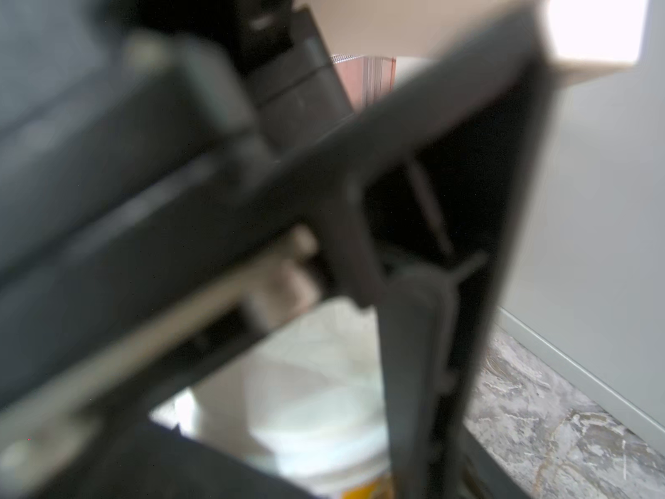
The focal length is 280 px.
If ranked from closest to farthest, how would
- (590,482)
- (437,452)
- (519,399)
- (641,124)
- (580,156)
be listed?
(437,452), (641,124), (580,156), (590,482), (519,399)

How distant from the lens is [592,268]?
0.197 m

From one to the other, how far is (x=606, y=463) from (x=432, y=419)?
271 mm

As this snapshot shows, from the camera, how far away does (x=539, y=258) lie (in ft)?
0.731

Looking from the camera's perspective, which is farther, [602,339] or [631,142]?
[602,339]

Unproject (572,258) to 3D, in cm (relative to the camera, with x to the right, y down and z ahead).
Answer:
(16.4, 0.6, 20.4)

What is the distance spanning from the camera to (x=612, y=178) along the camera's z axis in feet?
0.556

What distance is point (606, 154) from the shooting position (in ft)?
0.548

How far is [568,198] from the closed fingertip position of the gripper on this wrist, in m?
0.202

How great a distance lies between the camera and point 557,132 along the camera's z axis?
181mm

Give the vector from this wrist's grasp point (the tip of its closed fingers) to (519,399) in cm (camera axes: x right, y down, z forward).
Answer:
(15.7, 6.4, 14.2)

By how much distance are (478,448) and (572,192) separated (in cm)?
18.3

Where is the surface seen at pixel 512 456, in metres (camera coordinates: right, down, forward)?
(0.128, 0.138, 0.211)

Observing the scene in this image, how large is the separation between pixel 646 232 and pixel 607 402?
133 millimetres

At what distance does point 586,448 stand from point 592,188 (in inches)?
6.77

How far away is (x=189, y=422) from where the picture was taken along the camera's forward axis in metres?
0.063

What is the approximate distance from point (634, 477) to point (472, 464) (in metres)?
0.237

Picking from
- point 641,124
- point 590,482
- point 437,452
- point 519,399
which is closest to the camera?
point 437,452

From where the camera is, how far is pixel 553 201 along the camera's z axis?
198 mm

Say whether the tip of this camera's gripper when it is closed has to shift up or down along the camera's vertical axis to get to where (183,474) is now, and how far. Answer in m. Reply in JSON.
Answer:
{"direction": "up", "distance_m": 0.019}

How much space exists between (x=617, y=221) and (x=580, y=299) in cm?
6.1

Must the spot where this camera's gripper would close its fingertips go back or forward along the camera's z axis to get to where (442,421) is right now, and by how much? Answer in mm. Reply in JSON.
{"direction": "back", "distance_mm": 54}

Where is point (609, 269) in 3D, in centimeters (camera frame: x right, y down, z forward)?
(17.4, 1.2, 18.9)

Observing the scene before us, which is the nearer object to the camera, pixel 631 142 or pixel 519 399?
pixel 631 142

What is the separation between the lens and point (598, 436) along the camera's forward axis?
0.220 m

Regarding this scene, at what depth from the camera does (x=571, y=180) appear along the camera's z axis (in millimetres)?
185

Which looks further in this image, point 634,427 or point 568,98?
point 634,427
